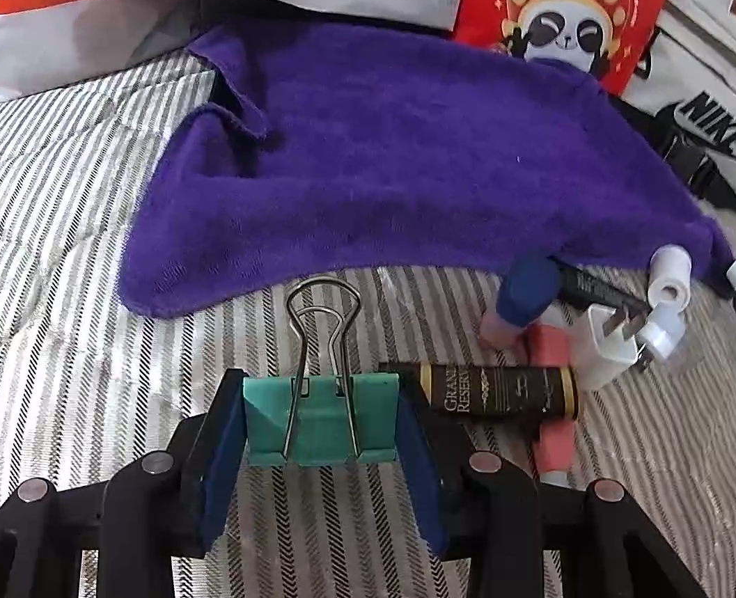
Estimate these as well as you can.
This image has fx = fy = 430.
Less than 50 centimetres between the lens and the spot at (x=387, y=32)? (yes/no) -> yes
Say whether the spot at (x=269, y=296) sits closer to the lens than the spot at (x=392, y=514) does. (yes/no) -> no
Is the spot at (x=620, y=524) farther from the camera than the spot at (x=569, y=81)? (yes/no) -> no
